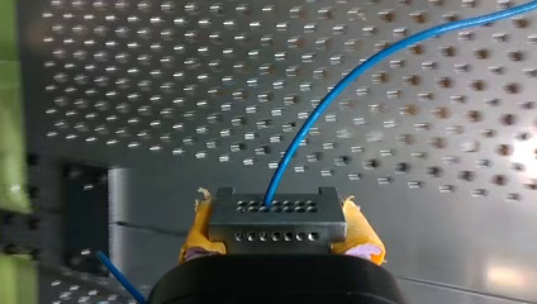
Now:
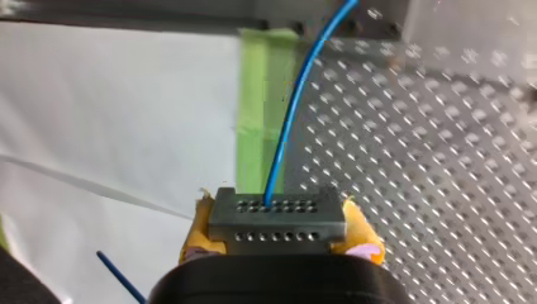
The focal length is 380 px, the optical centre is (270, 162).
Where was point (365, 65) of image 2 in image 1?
[88, 293]
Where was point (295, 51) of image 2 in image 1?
[35, 274]
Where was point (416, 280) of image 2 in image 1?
out of view
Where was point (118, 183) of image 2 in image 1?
out of view
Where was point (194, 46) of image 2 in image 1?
out of view
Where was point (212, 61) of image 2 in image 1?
out of view
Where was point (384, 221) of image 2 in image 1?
out of view
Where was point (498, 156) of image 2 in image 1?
out of view
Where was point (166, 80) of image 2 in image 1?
out of view
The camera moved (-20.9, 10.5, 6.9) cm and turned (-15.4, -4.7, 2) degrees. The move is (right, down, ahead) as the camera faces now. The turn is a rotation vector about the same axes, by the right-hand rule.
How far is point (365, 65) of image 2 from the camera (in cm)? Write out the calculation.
Match in image 1: (88, 293)
Lens distortion: small
Corrected for the turn = (88, 293) rotated by (15.4, 4.7, -2) degrees = (136, 189)
Shift in x = 136 − 365 = -229 px
Pixels from centre = 136 − 270 = -134 px
Depth = (focal length × move right − pixels from centre × move ahead) ÷ shift = (380 × (-20.9) − (-134) × 6.9) ÷ (-229) = (-7942 − (-924.6)) ÷ (-229) = -7017.4 ÷ (-229) = 30.6 cm
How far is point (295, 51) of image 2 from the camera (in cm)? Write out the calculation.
Match in image 1: (35, 274)
Lens distortion: small
Corrected for the turn = (35, 274) rotated by (15.4, 4.7, -2) degrees = (87, 173)
Shift in x = 87 − 295 = -208 px
Pixels from centre = 87 − 270 = -183 px
Depth = (focal length × move right − pixels from centre × move ahead) ÷ shift = (380 × (-20.9) − (-183) × 6.9) ÷ (-208) = (-7942 − (-1262.7)) ÷ (-208) = -6679.3 ÷ (-208) = 32.1 cm
